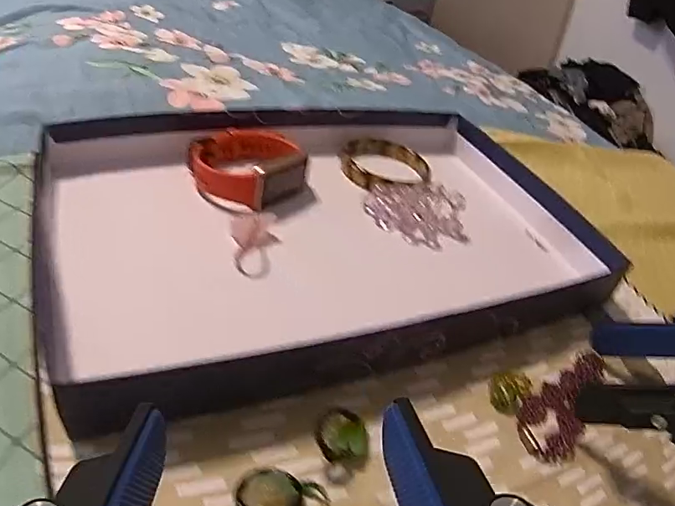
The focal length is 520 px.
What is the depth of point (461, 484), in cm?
8.4
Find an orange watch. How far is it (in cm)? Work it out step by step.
Location: (278, 173)
Edge pixels: (188, 165), (307, 174)
Size in the image = √((307 - 188)² + (174 - 165)²) = 119 px
Physical size ≈ 6.5 cm
Distance from the camera = focal length · physical size / size in the image = 520 · 6.5 / 119 = 28.4 cm
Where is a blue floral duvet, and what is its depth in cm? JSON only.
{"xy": [37, 26], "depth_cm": 62.6}
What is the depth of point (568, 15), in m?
1.62
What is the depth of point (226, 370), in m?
0.16
